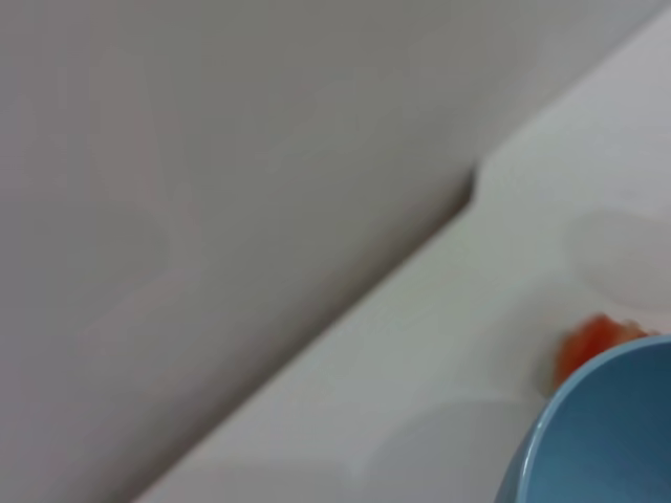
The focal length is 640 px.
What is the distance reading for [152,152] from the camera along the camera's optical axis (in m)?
0.248

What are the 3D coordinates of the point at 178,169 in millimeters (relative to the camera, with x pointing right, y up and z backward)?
(-61, 35, -262)

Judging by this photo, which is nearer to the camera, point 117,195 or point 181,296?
point 117,195

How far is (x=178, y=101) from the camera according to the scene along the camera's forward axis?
24.4 centimetres

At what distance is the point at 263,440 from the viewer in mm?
345

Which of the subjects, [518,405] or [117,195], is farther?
[518,405]

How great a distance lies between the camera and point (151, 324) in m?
0.302

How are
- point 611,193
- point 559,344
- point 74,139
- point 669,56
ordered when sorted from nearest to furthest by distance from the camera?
point 74,139 → point 559,344 → point 611,193 → point 669,56

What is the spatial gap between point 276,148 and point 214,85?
2.12 inches

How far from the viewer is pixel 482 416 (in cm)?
34.6

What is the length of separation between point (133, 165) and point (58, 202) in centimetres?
3.1

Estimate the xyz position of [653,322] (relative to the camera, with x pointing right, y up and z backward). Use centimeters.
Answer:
(19.1, -4.0, -37.9)

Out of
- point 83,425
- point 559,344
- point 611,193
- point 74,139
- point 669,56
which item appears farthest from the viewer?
point 669,56

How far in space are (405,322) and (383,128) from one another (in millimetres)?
117

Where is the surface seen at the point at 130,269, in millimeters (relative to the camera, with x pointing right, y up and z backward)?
(-84, -7, -273)

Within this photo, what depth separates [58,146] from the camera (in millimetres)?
218

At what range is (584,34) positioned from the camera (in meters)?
0.498

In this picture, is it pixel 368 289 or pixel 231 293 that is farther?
pixel 368 289

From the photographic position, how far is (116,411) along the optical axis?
31.9 centimetres

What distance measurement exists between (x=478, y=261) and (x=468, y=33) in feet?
0.463

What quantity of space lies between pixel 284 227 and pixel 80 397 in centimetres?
12.8

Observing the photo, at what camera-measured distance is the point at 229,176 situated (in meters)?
0.286

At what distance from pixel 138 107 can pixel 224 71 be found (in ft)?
0.128
